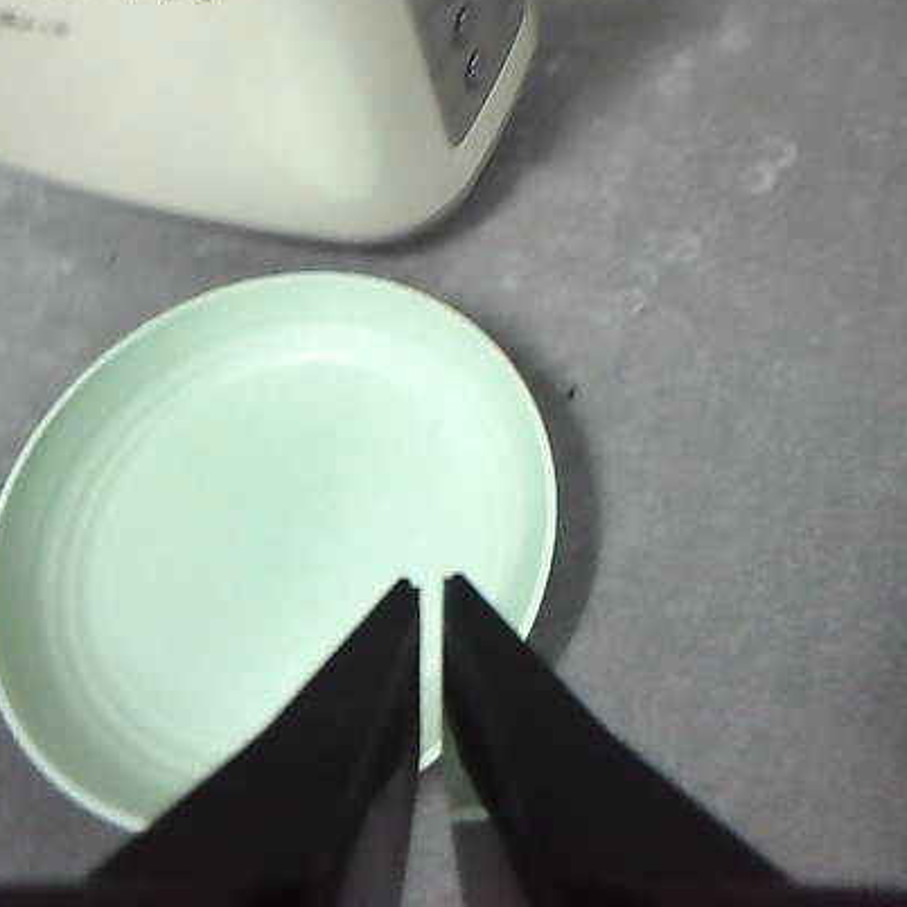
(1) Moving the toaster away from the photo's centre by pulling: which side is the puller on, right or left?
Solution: left
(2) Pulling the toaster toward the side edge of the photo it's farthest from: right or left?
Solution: right
